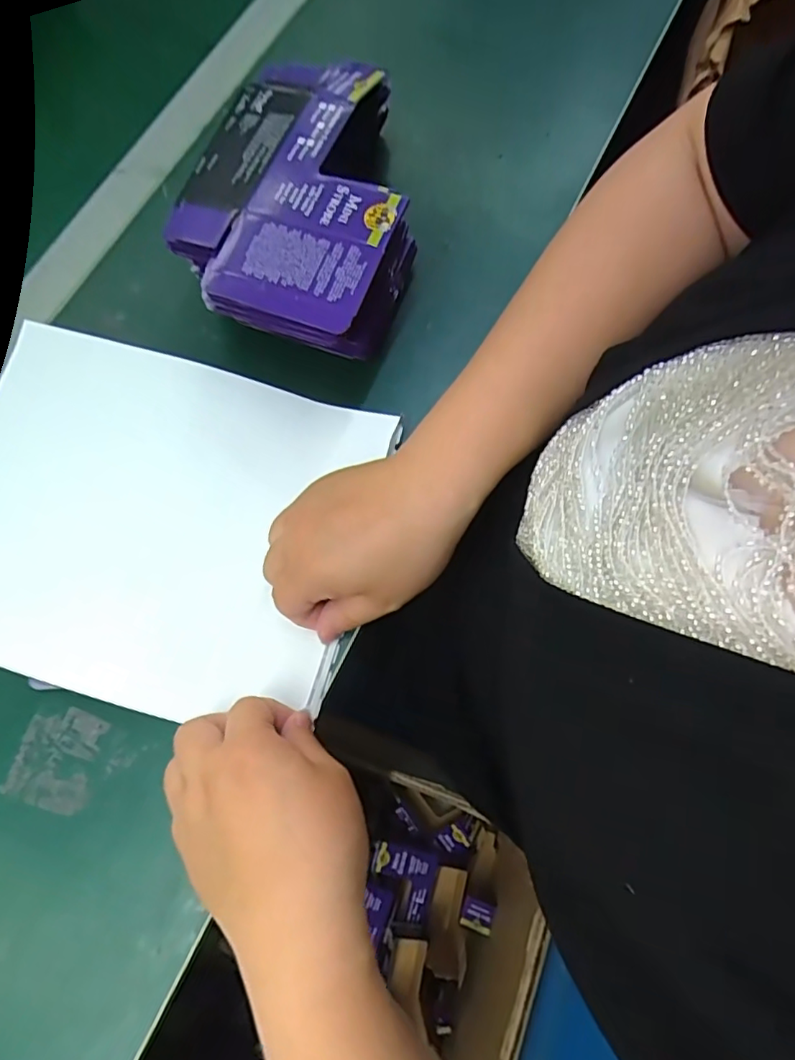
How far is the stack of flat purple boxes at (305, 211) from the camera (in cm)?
38.2
